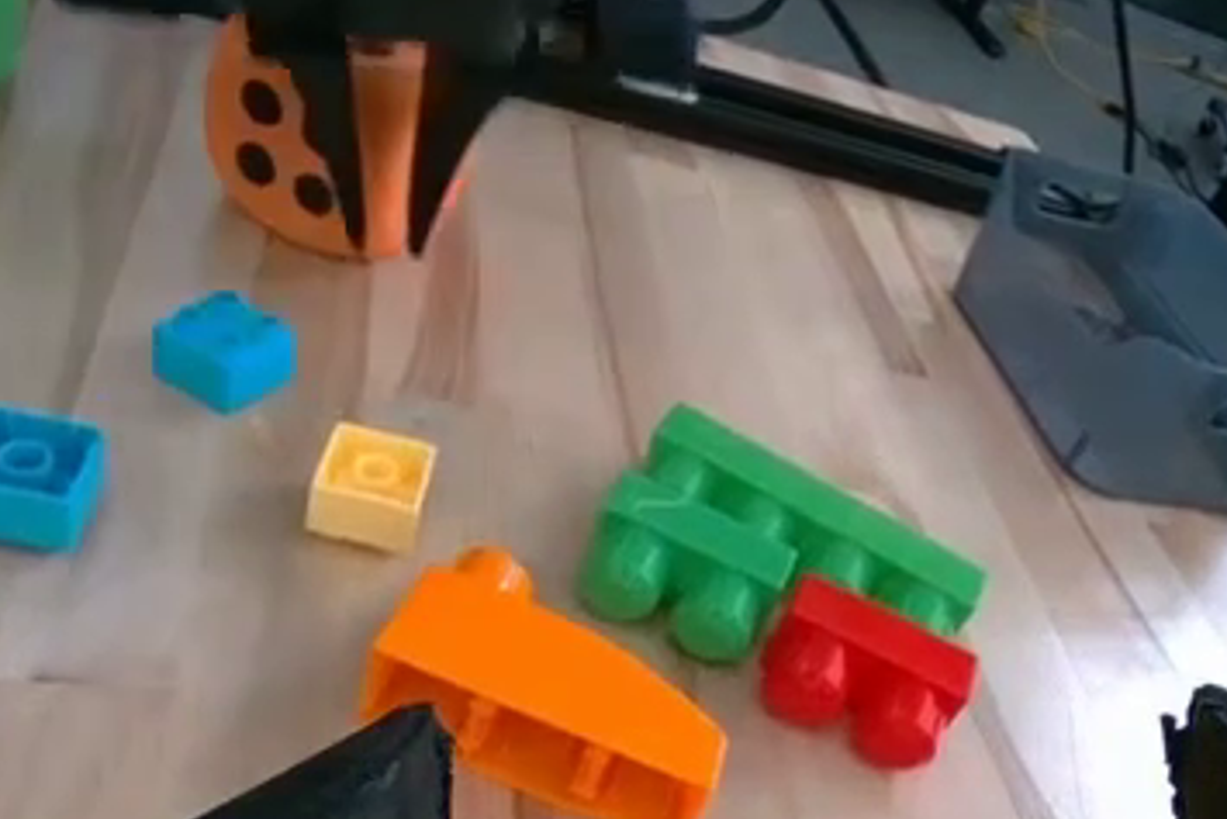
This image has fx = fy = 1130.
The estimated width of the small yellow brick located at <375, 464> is 33 mm.
